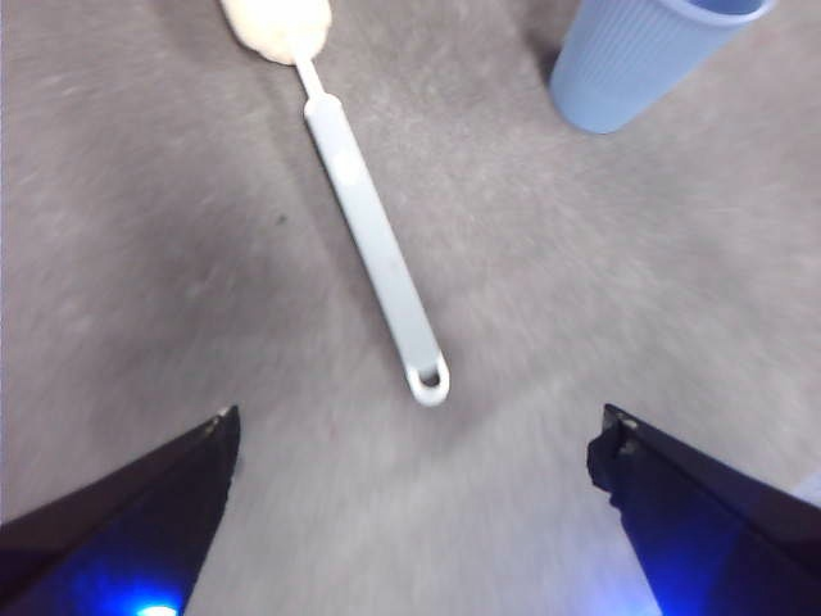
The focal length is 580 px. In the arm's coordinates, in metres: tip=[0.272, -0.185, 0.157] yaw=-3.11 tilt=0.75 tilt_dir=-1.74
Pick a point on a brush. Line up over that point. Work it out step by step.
Brush: pixel (366, 231)
Going straight down, the gripper lands at: (362, 483)
Gap right in the image ≈ -0.004 m
Gap up in the image ≈ 0.120 m
Image right, in the arm's axes = (cos(yaw), sin(yaw)) = (cos(-3.11), sin(-3.11)) = (-1.000, -0.032)
Image up, in the arm's axes = (-sin(yaw), cos(yaw)) = (0.032, -1.000)
Move = gap right · image right + gap up · image up = -0.004 · (-1.000, -0.032) + 0.120 · (0.032, -1.000) = (0.008, -0.120) m
Target = tip + move = (0.272, -0.185) + (0.008, -0.120) = (0.280, -0.305) m
Distance to move = √(0.008² + (-0.120)²) = 0.120 m
Lined up to begin with (within 0.02 m)? 0.120 ≥ 0.02, so no
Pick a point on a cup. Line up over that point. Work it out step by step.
Cup: pixel (642, 58)
Going straight down, the gripper lands at: (362, 483)
Gap right in the image ≈ 0.127 m
Gap up in the image ≈ 0.201 m
Image right, in the arm's axes = (cos(yaw), sin(yaw)) = (cos(-3.11), sin(-3.11)) = (-1.000, -0.032)
Image up, in the arm's axes = (-sin(yaw), cos(yaw)) = (0.032, -1.000)
Move = gap right · image right + gap up · image up = 0.127 · (-1.000, -0.032) + 0.201 · (0.032, -1.000) = (-0.121, -0.205) m
Target = tip + move = (0.272, -0.185) + (-0.121, -0.205) = (0.151, -0.390) m
Distance to move = √((-0.121)² + (-0.205)²) = 0.238 m
Lined up to begin with (within 0.02 m)? 0.238 ≥ 0.02, so no
